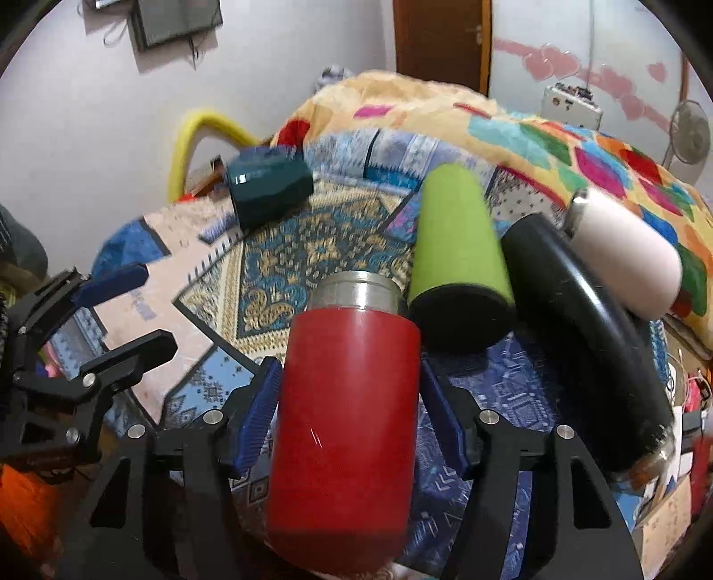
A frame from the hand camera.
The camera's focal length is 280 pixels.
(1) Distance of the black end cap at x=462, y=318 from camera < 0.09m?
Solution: No
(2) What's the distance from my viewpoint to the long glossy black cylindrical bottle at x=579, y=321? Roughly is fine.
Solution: 0.12m
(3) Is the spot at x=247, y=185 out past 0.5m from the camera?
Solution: No
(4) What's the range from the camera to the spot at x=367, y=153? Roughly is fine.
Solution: 0.46m
